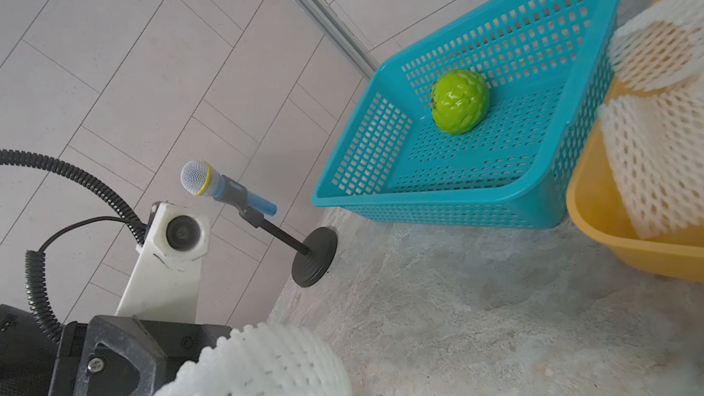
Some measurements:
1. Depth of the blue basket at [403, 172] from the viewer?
approx. 57.5 centimetres
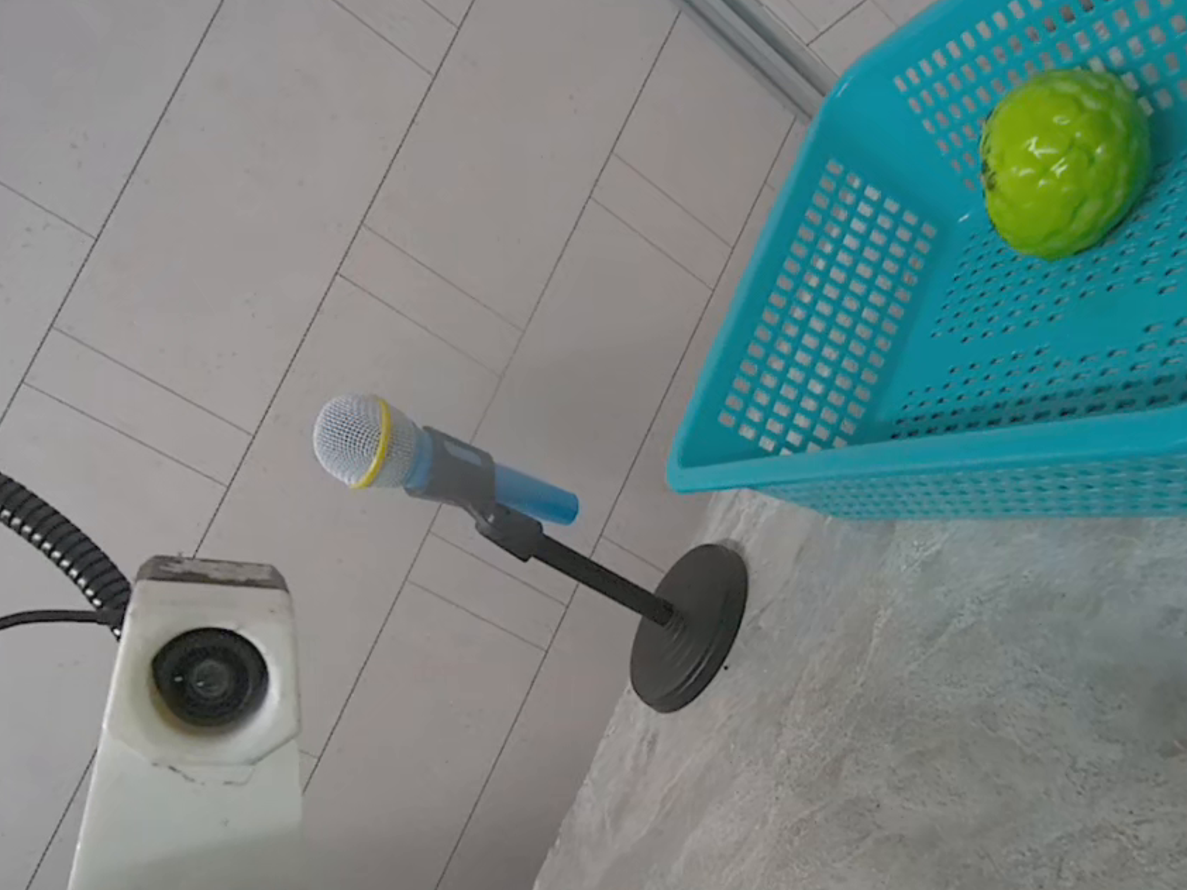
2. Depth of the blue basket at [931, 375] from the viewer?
approx. 54.5 centimetres
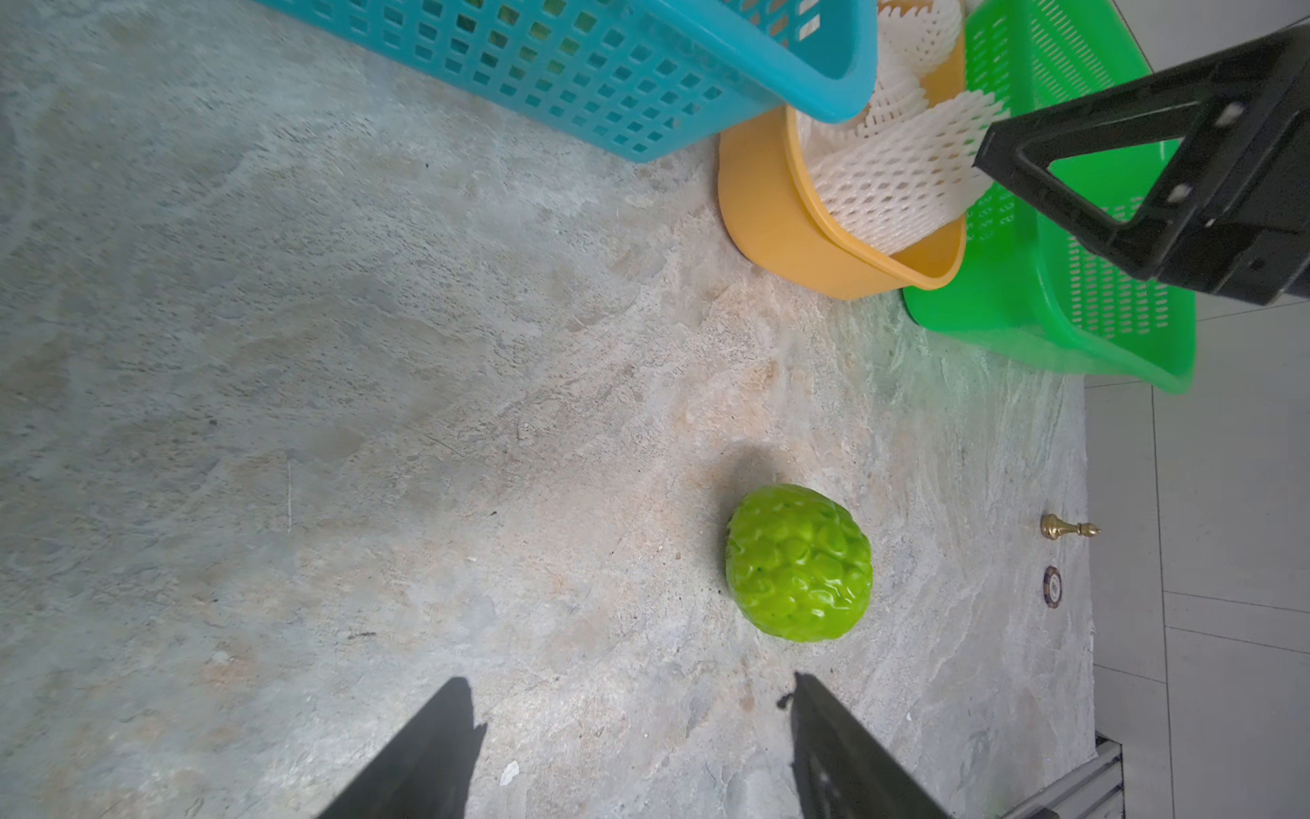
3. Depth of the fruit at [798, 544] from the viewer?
approx. 20.9 centimetres
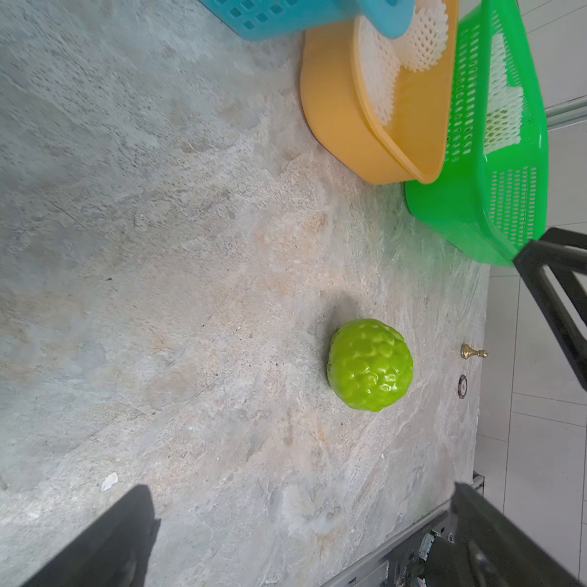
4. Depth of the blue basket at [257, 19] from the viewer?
approx. 19.6 centimetres
